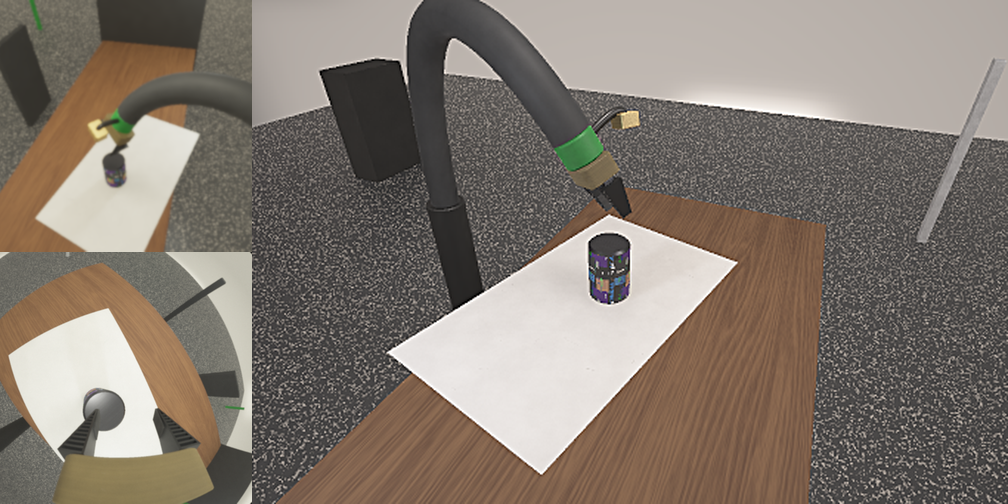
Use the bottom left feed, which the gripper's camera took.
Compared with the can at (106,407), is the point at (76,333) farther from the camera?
yes

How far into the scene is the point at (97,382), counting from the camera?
28.5 cm

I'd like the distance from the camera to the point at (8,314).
18.5 cm

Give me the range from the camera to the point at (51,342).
24.5 cm

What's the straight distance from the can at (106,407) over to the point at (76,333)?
21.5 cm

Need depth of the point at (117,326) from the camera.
31.2 cm

